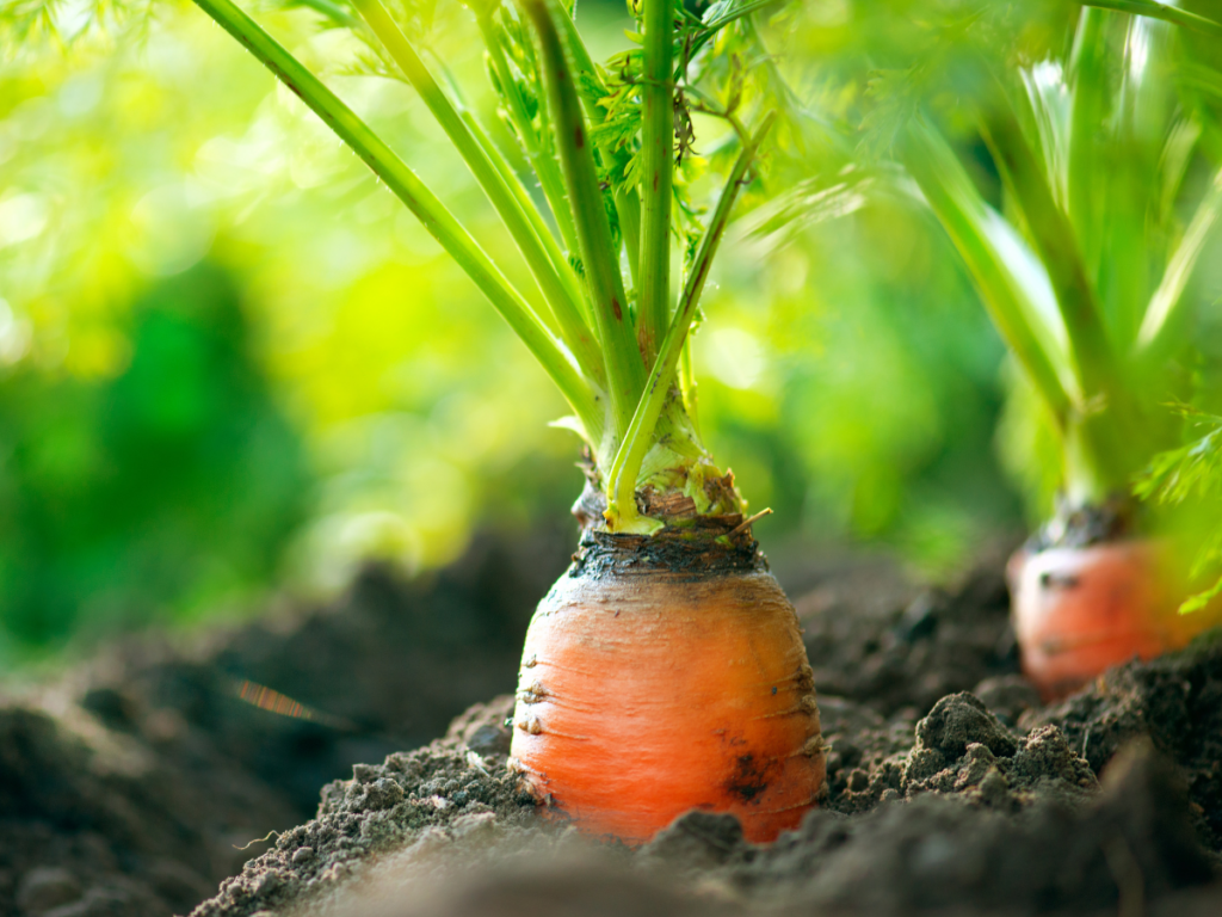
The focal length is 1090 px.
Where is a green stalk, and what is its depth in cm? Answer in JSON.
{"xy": [670, 357], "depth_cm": 14.2}
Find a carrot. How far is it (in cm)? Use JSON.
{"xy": [667, 694], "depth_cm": 14.3}
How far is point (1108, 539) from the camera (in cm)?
19.7
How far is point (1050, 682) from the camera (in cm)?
20.1
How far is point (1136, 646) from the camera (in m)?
0.192
